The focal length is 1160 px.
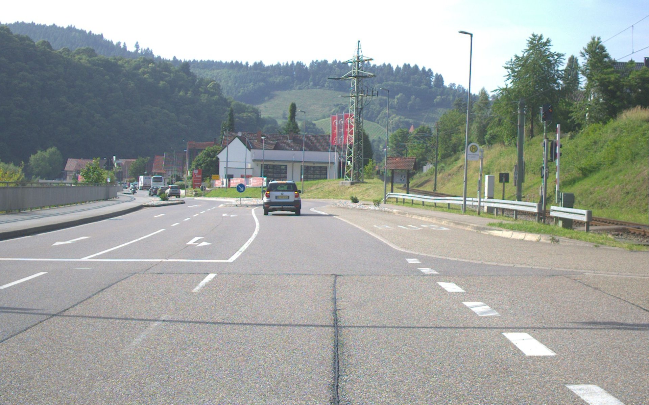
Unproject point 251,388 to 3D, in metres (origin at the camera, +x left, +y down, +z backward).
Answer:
(0.53, 1.40, -8.58)

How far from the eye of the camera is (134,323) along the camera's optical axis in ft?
40.5

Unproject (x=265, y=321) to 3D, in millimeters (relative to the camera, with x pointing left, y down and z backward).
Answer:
(623, 1341, -12668)

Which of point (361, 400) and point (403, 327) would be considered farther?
point (403, 327)

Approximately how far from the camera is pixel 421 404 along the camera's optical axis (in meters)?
8.09

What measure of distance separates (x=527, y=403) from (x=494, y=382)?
34.4 inches

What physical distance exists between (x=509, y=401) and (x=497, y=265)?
1359 cm

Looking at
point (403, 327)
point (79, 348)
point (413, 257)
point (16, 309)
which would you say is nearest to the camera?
point (79, 348)

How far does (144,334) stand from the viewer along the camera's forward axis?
446 inches

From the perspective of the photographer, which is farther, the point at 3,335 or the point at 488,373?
the point at 3,335

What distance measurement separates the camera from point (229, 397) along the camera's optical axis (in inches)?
325

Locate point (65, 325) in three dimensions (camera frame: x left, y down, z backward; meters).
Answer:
(2.68, 1.32, -12.09)

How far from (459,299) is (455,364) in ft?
17.3

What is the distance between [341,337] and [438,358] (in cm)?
147

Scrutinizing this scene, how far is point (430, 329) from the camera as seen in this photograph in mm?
12248

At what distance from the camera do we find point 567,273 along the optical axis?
63.6 feet

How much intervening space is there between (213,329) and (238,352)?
4.89 feet

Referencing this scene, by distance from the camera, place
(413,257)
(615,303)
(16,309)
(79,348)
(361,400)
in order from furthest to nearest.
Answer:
(413,257) > (615,303) > (16,309) > (79,348) > (361,400)

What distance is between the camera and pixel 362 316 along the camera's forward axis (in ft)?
43.7

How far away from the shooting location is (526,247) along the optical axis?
27.1 metres

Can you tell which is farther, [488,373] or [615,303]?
[615,303]

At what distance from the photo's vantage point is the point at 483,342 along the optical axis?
1124 cm

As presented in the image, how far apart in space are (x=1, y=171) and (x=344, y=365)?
38227 mm
